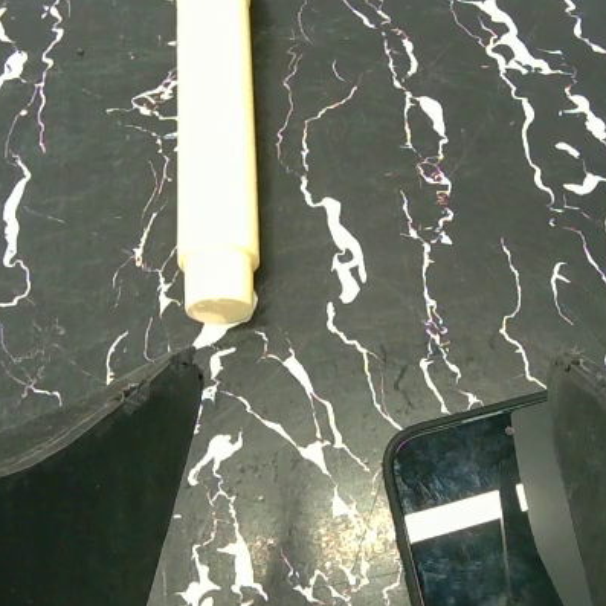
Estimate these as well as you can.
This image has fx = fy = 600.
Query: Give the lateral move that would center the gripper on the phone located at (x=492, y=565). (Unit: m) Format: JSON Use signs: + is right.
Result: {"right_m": 0.038}
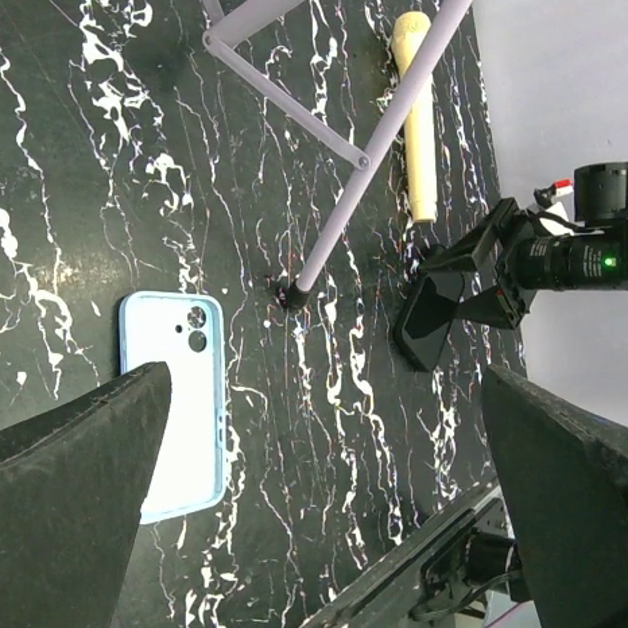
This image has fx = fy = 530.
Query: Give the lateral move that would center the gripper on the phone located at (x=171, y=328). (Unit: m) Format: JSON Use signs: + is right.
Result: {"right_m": -0.110}
